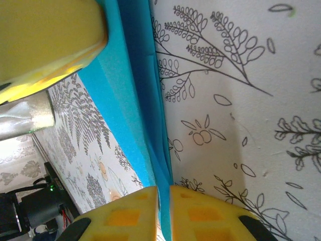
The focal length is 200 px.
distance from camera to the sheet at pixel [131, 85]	8.1 cm
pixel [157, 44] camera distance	7.8 cm
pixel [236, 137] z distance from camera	6.2 cm
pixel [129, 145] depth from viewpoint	11.3 cm
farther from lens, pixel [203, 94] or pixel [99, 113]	Pixel [99, 113]
